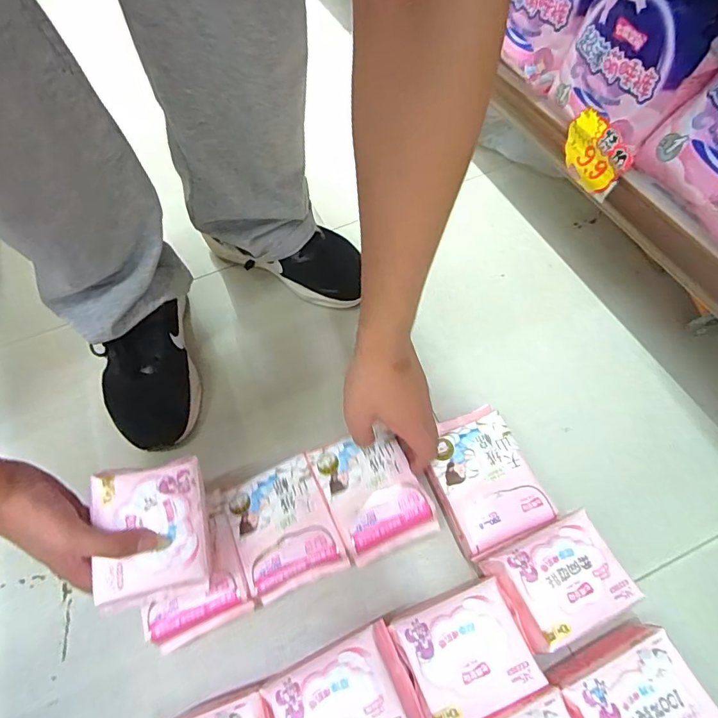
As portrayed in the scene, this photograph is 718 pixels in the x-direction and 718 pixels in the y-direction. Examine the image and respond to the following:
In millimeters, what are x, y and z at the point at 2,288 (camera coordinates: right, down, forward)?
(-574, -113, 740)

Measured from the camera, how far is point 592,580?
0.39 metres

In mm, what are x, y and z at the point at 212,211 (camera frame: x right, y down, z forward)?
(-178, -179, 557)

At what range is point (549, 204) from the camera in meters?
0.74

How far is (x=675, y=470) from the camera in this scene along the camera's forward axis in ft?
1.67

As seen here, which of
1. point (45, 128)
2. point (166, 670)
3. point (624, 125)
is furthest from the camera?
point (624, 125)

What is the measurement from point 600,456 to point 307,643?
0.38m

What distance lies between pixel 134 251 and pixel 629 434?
23.74 inches

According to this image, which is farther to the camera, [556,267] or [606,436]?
[556,267]

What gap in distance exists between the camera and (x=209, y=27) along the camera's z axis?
15.14 inches

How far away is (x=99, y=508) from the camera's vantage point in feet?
1.21

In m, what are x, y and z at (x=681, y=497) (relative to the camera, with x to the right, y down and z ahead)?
(0.347, 0.149, 0.493)

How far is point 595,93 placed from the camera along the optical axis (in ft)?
1.72

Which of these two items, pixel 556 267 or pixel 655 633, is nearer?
pixel 655 633

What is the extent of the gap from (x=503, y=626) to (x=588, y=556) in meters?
0.10

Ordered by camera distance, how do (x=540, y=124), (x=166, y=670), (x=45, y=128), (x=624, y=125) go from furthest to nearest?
(x=540, y=124)
(x=624, y=125)
(x=166, y=670)
(x=45, y=128)

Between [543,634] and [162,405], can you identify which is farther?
[162,405]

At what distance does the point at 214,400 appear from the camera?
0.60 metres

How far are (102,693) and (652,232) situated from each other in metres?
0.74

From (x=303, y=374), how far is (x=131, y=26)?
1.300 feet

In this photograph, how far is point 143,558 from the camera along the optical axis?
37.0 cm

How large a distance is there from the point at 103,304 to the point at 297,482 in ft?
0.97

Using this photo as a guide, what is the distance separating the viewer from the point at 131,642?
464 millimetres
